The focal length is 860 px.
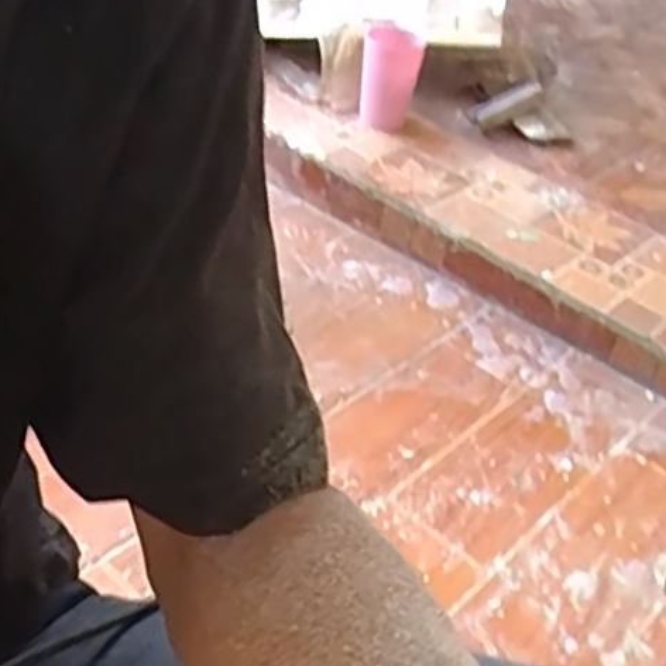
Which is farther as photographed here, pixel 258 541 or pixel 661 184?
pixel 661 184

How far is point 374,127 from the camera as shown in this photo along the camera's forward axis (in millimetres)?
1144

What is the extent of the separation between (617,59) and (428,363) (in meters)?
0.924

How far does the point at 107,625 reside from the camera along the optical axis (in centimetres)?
38.7

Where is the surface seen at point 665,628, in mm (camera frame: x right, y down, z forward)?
(239, 212, 636)

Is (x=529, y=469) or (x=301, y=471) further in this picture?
(x=529, y=469)

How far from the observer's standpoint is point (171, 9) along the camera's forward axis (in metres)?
0.205

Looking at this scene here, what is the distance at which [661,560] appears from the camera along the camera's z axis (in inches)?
26.33

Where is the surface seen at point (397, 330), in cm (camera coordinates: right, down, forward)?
(6.7, -0.2, 89.4)

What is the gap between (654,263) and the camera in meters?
0.956

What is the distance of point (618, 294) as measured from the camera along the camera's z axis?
2.960 feet

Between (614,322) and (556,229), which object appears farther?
(556,229)

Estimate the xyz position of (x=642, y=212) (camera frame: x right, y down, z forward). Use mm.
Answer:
(374, -146, 1039)

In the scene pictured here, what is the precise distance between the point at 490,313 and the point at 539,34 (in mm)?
914

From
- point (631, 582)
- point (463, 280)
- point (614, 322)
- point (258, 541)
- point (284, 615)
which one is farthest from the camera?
point (463, 280)

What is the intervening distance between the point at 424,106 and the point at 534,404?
22.81 inches

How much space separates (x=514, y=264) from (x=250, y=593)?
69.8 cm

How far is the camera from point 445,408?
79.7 centimetres

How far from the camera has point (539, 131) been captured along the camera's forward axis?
3.840 ft

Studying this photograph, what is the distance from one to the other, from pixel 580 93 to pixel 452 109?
14.17 inches

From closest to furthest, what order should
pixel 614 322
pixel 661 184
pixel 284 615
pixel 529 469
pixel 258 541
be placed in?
pixel 284 615
pixel 258 541
pixel 529 469
pixel 614 322
pixel 661 184

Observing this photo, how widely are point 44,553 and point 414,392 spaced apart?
1.490 feet

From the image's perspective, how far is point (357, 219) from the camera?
3.416 ft
